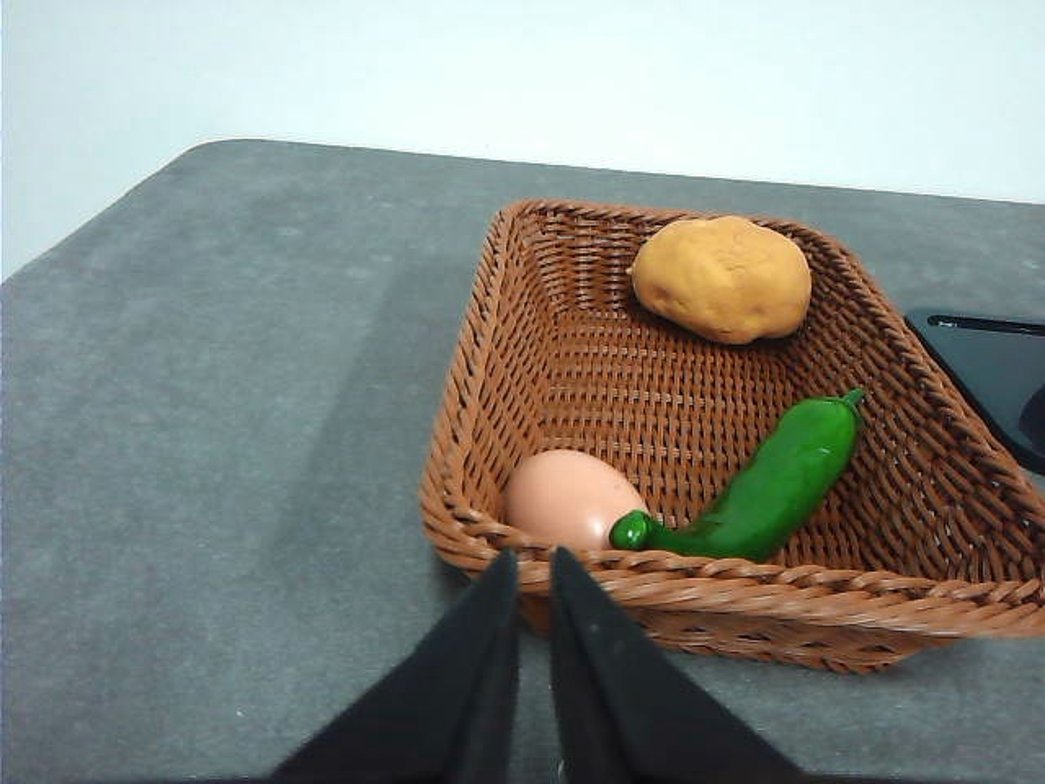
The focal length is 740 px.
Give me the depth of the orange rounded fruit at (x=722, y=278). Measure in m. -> Roughly 0.374 m.
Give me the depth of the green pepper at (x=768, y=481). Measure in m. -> Roughly 0.275 m.
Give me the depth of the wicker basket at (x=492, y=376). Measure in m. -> Roughly 0.289 m.
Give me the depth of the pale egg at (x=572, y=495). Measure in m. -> Roughly 0.241 m.
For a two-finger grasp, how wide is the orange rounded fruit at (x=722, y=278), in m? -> That'd be about 0.064 m.
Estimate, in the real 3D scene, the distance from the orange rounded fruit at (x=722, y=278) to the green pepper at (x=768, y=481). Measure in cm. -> Somewhere around 13.4 cm.
